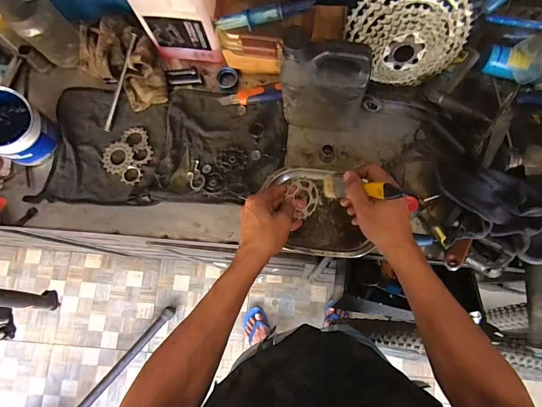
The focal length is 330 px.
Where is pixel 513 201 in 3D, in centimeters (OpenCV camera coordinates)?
(39.2, -0.2, 50.0)

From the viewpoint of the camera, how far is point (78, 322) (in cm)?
140.3

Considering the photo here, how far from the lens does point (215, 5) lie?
552 mm

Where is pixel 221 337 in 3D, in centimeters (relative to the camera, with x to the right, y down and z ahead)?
(-6.1, 17.1, 41.0)

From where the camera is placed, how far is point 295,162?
619 mm

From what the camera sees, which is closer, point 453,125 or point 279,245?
point 279,245

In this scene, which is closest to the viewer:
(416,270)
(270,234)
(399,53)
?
(416,270)

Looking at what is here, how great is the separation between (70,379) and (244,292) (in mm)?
1330

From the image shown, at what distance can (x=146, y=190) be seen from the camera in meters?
0.61

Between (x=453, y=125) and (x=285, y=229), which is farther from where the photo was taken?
(x=453, y=125)

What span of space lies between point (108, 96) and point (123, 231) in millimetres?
263

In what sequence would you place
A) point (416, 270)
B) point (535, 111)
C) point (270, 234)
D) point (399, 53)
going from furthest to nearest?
point (535, 111) > point (399, 53) > point (270, 234) > point (416, 270)

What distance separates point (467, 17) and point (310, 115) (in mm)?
270

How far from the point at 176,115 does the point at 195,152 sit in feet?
0.25

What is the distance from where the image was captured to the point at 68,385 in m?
1.33

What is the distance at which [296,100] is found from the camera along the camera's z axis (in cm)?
54.6

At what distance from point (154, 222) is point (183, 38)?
0.32 meters

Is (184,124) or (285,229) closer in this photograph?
(285,229)

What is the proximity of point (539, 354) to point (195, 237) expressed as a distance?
1.972 feet

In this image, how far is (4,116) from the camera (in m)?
0.62

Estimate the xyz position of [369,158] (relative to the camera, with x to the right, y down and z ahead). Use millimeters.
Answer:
(184, -81, 608)

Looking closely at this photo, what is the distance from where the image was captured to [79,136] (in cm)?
65.7

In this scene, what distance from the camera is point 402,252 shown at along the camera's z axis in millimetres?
408
